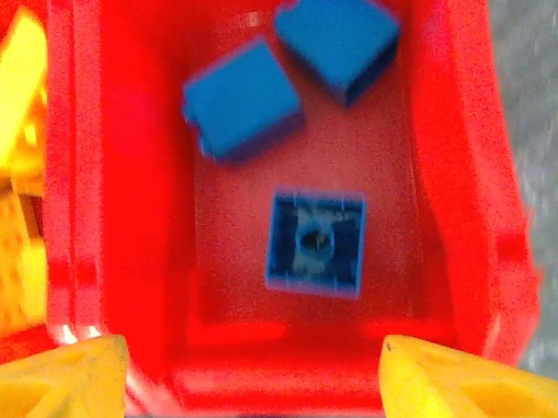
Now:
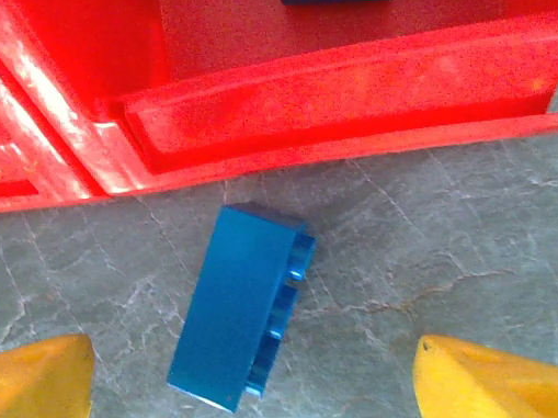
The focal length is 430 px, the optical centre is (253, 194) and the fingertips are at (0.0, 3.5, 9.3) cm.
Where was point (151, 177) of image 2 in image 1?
[184, 412]
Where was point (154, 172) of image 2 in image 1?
[186, 410]
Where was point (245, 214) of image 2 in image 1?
out of view
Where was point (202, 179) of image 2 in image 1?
[218, 416]
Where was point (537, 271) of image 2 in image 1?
out of view
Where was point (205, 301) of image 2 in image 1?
out of view
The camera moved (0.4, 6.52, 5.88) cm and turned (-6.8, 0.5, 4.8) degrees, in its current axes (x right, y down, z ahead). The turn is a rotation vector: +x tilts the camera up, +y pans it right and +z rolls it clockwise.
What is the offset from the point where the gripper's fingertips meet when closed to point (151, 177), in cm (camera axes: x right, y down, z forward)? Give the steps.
Match in image 1: (184, 412)
Lens distortion: small
Corrected for the turn = (184, 412) rotated by (6.8, -0.5, -4.8) degrees = (199, 356)
Disparity in y = 356 - 177 = 179 px
Pixels from centre = 356 - 194 = 162 px
Depth = (focal length × move down - pixels from centre × move ahead) / disparity = (430 × 6.52 - 162 × 5.88) / 179 = (2803.6 - 952.56) / 179 = 1851.04 / 179 = 10.3 cm
Right of the camera = (x - centre x) × depth / focal length = (151 - 253) × 10.3 / 430 = -2.4 cm
Down from the camera = (y - centre y) × depth / focal length = (177 - 194) × 10.3 / 430 = -0.4 cm
From the fingertips = (right, down, depth) - fingertips = (-2.4, -0.4, 10.3) - (0.0, 3.5, 9.3) = (-2.4, -3.9, 1.0) cm
Between the fingers? no
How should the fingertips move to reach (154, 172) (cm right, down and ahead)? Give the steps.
Match in image 1: (186, 410)
Lens distortion: small
Corrected for the turn = (186, 410) rotated by (6.8, -0.5, -4.8) degrees = (201, 354)
Disparity in y = 354 - 172 = 182 px
Pixels from centre = 354 - 194 = 160 px
Depth = (focal length × move down - pixels from centre × move ahead) / disparity = (430 × 6.52 - 160 × 5.88) / 182 = (2803.6 - 940.8) / 182 = 1862.8 / 182 = 10.2 cm
Right of the camera = (x - centre x) × depth / focal length = (154 - 253) × 10.2 / 430 = -2.3 cm
Down from the camera = (y - centre y) × depth / focal length = (172 - 194) × 10.2 / 430 = -0.5 cm
From the fingertips = (right, down, depth) - fingertips = (-2.3, -0.5, 10.2) - (0.0, 3.5, 9.3) = (-2.3, -4.0, 0.9) cm
Between the fingers? no
